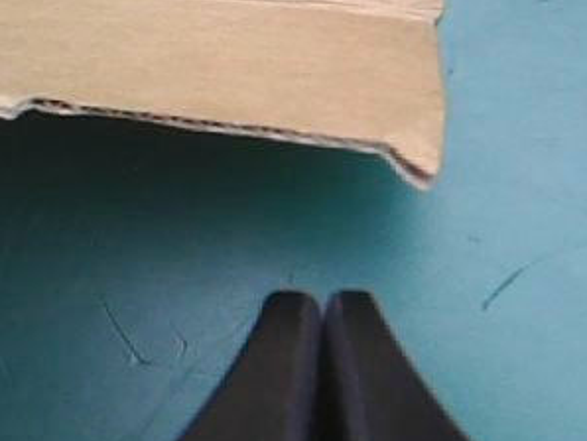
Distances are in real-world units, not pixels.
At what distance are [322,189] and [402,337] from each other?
35mm

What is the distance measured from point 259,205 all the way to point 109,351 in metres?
0.043

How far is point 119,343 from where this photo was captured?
8.13 inches

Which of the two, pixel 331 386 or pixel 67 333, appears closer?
pixel 331 386

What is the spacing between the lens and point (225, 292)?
0.680 feet

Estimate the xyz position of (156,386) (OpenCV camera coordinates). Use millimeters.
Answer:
(-28, 33, 205)

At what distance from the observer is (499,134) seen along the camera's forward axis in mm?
210

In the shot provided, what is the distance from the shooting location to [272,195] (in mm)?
210

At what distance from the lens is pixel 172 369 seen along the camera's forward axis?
205 millimetres

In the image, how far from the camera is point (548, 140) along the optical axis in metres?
0.209

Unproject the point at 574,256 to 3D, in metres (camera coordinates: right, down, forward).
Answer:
(0.058, 0.007, 0.204)

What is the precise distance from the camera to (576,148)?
0.208 m

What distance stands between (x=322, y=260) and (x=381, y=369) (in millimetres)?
108

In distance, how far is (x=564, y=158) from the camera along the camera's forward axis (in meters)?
0.208

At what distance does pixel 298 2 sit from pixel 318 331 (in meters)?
0.127

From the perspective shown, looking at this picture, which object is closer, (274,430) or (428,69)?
(274,430)

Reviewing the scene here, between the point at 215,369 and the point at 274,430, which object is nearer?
the point at 274,430

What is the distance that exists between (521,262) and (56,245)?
0.098 metres

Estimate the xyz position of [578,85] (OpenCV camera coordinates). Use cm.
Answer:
(6.2, -3.0, 21.1)

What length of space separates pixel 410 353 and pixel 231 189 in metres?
0.051

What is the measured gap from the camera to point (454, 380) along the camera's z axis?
7.88 inches
